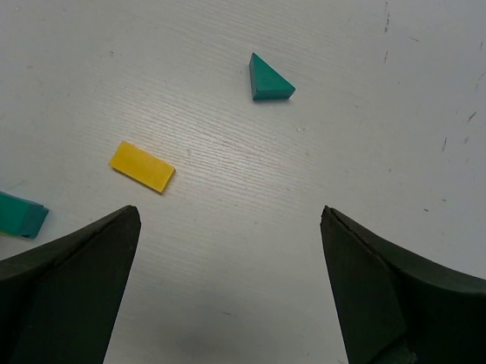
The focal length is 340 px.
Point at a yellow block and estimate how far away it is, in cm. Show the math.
Position in the image: (141, 166)
Edge pixels: (115, 152), (169, 181)
Span in pixels = √((169 - 115)² + (181 - 152)²) = 61 px
Actual span ≈ 5.1 cm
Depth = focal length × actual span / span in pixels = 340 × 5.1 / 61 = 28.4 cm
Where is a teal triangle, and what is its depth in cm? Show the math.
Position in the image: (269, 79)
Edge pixels: (251, 97), (275, 70)
Span in pixels = √((275 - 251)² + (97 - 70)²) = 36 px
Actual span ≈ 3.1 cm
Depth = focal length × actual span / span in pixels = 340 × 3.1 / 36 = 29.3 cm
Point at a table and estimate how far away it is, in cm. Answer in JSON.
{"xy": [401, 94], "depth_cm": 33.5}
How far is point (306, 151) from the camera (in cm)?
31.6
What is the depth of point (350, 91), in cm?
32.8
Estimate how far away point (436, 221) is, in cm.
32.3
